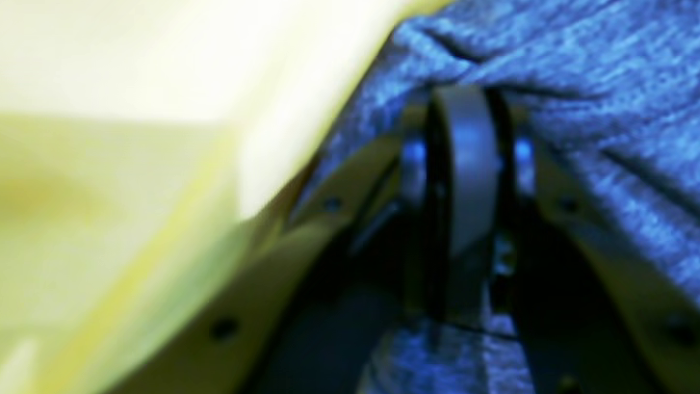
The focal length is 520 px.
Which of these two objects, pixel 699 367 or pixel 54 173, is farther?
pixel 54 173

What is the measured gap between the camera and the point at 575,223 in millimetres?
76

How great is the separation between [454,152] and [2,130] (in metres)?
0.08

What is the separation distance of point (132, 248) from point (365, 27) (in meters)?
0.07

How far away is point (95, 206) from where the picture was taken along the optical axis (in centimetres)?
11.4

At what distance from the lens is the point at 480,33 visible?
4.49 inches

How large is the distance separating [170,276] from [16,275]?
0.083 feet

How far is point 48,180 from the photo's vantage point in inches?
4.35

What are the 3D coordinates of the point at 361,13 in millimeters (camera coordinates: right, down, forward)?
(3, -43, 122)

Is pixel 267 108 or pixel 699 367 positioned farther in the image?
pixel 267 108

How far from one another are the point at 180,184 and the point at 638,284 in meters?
0.09

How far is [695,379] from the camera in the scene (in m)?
0.05

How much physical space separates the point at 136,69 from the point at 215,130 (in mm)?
18

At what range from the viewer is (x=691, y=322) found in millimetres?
58

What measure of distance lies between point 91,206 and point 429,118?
0.220 feet

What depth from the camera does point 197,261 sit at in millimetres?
123

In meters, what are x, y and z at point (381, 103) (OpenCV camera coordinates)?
(0.008, -0.021, 0.119)

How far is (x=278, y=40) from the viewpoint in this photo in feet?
0.38

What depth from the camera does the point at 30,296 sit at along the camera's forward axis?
11.5 centimetres

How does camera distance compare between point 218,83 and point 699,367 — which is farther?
point 218,83

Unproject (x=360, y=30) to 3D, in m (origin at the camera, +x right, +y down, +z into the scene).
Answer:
(0.003, -0.039, 0.122)
